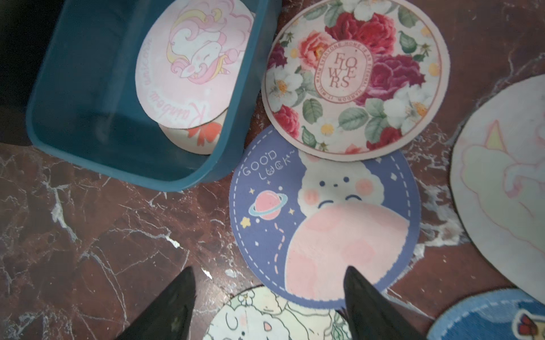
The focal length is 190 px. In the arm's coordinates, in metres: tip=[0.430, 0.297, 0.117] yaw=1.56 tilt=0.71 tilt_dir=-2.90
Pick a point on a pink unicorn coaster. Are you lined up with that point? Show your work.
Pink unicorn coaster: at (192, 64)
Spot straight below the gripper: (289, 244)
Offset right in the image ≈ -0.117 m
Offset up in the image ≈ 0.198 m
Image right, in the arm's axes = (cos(yaw), sin(yaw)) = (cos(1.56), sin(1.56)) = (0.011, 1.000)
Image up, in the arm's axes = (-sin(yaw), cos(yaw)) = (-1.000, 0.011)
Move = offset right * image right + offset up * image up = -0.117 * (0.011, 1.000) + 0.198 * (-1.000, 0.011) = (-0.199, -0.115) m
New position = tip + move = (0.430, 0.297) + (-0.199, -0.115) = (0.231, 0.182) m
Length of the move = sqrt((-0.199)^2 + (-0.115)^2) = 0.230 m
Lined up (within 0.02 m)? 0.230 >= 0.02, so no
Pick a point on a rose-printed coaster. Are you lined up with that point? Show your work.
Rose-printed coaster: at (354, 77)
Spot straight below the gripper: (289, 244)
Offset right in the image ≈ 0.070 m
Offset up in the image ≈ 0.157 m
Image right, in the arm's axes = (cos(yaw), sin(yaw)) = (cos(1.56), sin(1.56)) = (0.011, 1.000)
Image up, in the arm's axes = (-sin(yaw), cos(yaw)) = (-1.000, 0.011)
Move = offset right * image right + offset up * image up = 0.070 * (0.011, 1.000) + 0.157 * (-1.000, 0.011) = (-0.156, 0.072) m
New position = tip + move = (0.430, 0.297) + (-0.156, 0.072) = (0.274, 0.369) m
Length of the move = sqrt((-0.156)^2 + 0.072^2) = 0.172 m
Lined up (within 0.02 m)? 0.172 >= 0.02, so no
